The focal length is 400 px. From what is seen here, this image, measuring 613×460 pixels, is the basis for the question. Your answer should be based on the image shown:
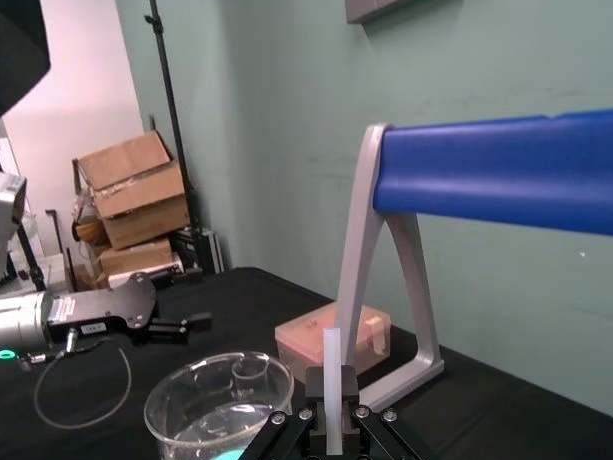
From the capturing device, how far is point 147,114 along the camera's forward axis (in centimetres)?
231.3

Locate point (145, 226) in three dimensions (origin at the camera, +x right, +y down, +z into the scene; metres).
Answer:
(-0.721, -0.015, 1.757)

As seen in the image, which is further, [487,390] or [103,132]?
[103,132]

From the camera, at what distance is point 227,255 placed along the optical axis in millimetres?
1789

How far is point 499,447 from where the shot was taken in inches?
12.87

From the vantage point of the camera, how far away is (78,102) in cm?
225.7

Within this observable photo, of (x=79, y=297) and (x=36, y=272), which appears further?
(x=36, y=272)

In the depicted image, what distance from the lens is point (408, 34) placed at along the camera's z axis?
73.8cm

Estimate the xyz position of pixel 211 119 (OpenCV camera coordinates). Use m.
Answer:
(-0.378, -0.439, 1.572)

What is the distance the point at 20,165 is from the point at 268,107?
1.764 m

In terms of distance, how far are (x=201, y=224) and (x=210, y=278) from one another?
1.197 m

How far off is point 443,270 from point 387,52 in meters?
0.450

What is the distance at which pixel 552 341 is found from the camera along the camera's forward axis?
0.641 metres

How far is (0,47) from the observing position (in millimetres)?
1041

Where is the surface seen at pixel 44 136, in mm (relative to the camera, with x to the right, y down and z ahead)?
(-1474, -526, 2203)

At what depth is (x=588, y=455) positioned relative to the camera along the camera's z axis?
1.020ft

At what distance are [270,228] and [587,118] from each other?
120.0cm

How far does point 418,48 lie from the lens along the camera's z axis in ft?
2.385

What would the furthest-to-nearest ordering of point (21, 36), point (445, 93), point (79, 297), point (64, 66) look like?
point (64, 66)
point (21, 36)
point (445, 93)
point (79, 297)

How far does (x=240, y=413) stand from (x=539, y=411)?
0.278 m

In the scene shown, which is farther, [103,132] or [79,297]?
[103,132]

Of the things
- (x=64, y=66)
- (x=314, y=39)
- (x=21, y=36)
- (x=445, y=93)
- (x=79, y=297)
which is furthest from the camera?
(x=64, y=66)

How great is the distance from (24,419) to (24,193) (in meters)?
0.281
